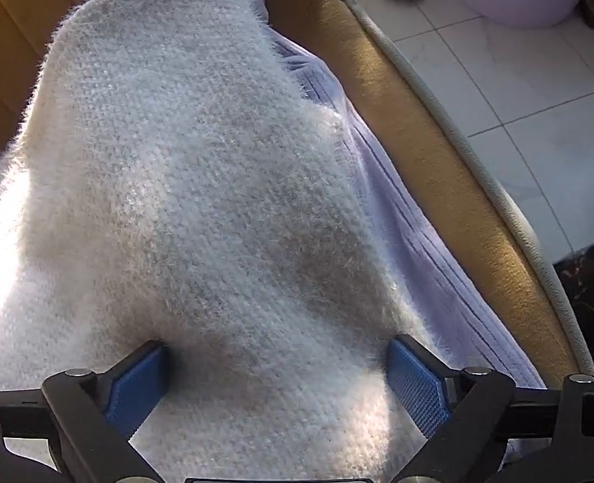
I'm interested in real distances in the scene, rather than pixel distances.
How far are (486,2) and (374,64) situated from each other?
35.58 inches

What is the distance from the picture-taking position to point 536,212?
2.745 ft

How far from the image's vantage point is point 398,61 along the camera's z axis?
0.252 m

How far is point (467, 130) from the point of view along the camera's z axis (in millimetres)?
912

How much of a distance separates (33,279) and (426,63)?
0.975 meters

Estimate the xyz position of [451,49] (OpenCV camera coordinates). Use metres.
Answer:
(0.348, -0.426, 0.986)

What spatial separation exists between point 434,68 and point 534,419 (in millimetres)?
1013

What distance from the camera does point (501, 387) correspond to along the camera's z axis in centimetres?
8.7

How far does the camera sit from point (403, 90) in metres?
0.248

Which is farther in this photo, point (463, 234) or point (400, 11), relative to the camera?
point (400, 11)

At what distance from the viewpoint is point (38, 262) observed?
0.602 ft

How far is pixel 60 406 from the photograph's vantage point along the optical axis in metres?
0.077

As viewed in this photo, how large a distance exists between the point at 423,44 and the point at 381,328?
1.015m

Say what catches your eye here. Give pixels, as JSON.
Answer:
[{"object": "lilac garment", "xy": [405, 198]}]

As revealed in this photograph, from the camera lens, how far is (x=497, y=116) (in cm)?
91.5

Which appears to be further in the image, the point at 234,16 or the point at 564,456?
the point at 234,16

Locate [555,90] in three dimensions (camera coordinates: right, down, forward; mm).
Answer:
(570, -326, 918)

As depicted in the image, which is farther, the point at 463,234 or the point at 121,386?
the point at 463,234
